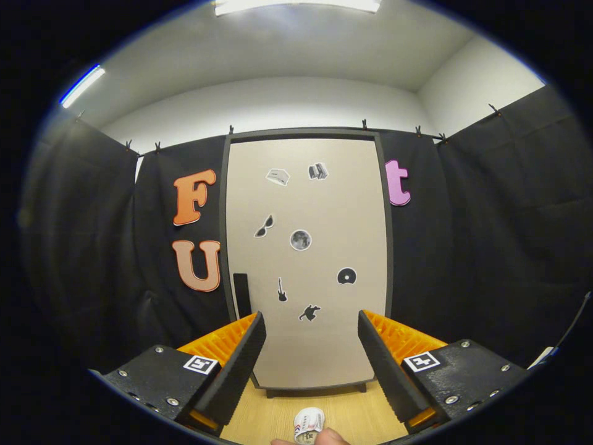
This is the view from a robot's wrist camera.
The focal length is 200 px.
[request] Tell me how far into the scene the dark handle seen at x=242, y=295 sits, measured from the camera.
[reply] about 38.5 cm
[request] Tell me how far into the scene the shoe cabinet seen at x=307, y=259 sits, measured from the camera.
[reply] about 41.5 cm
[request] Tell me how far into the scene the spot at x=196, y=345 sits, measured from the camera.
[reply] about 8.8 cm
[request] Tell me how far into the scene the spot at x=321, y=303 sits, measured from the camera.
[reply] about 40.5 cm
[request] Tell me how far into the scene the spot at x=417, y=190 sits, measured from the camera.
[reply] about 105.1 cm
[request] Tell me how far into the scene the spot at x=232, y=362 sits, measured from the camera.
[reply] about 7.8 cm
